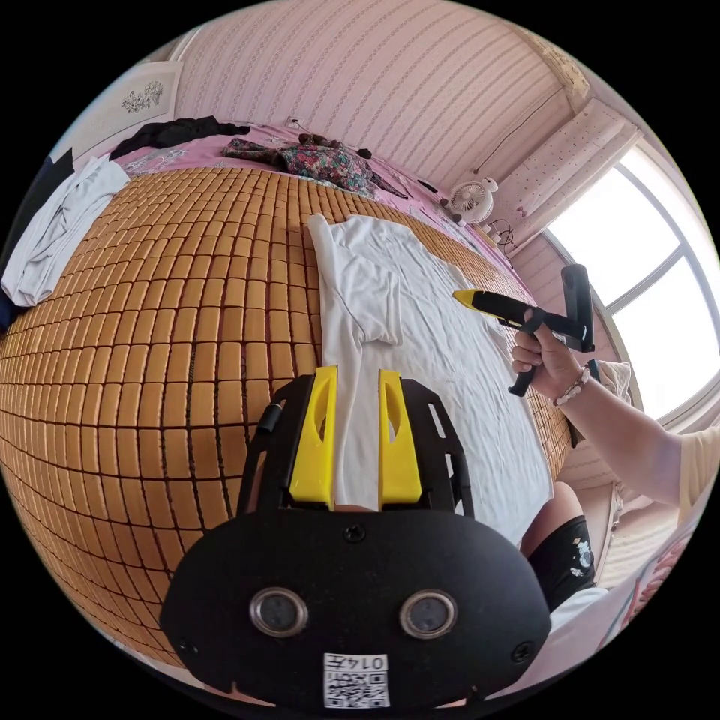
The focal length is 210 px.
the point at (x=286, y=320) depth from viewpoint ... 7.8 inches
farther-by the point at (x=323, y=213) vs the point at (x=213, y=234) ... 5.2 inches
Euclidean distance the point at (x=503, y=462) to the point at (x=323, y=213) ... 20.4 inches
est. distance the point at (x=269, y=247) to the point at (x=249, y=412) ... 8.1 inches
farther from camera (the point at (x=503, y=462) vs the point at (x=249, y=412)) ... the point at (x=503, y=462)
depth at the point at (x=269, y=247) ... 9.0 inches
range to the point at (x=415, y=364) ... 9.9 inches
